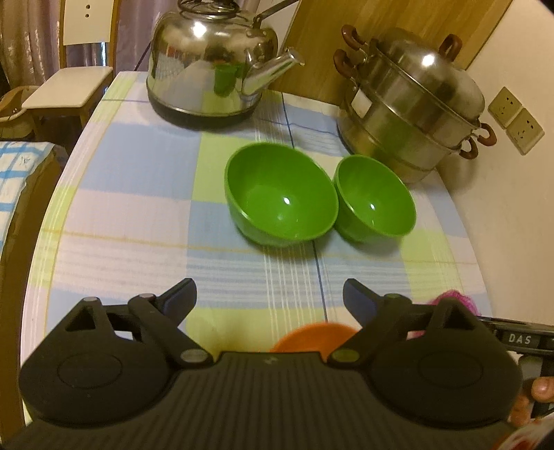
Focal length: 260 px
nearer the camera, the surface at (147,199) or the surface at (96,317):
The surface at (96,317)
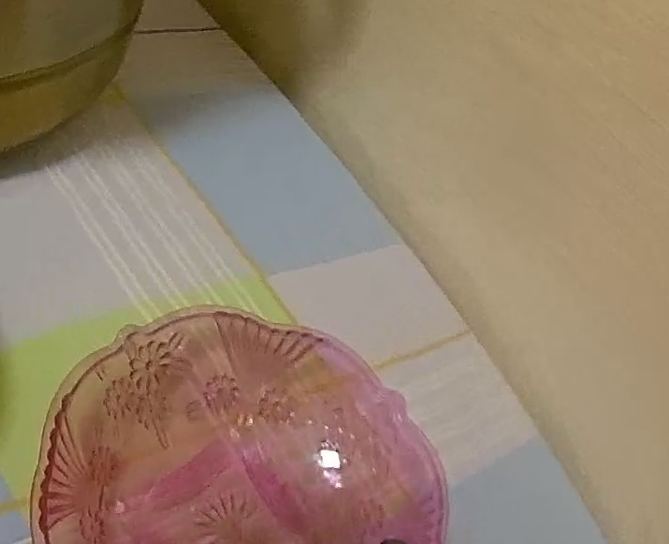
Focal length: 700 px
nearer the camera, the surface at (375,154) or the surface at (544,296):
The surface at (544,296)
